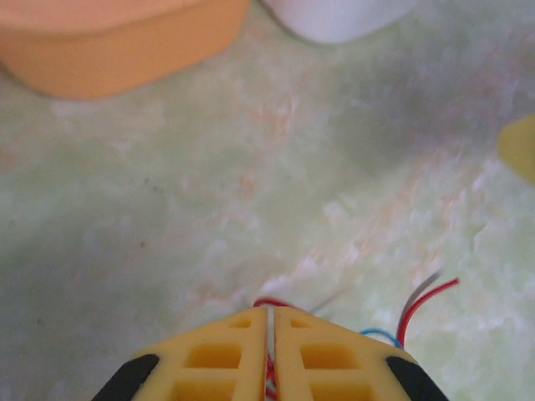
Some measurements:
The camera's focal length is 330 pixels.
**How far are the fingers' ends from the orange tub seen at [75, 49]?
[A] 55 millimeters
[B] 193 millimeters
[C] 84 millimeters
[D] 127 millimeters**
D

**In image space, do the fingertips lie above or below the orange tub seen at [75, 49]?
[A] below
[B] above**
A

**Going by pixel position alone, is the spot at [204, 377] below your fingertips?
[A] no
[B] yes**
B

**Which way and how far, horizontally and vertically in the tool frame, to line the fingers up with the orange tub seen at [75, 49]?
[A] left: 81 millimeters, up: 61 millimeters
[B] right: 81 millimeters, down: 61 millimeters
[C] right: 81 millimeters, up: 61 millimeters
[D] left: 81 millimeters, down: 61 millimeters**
A

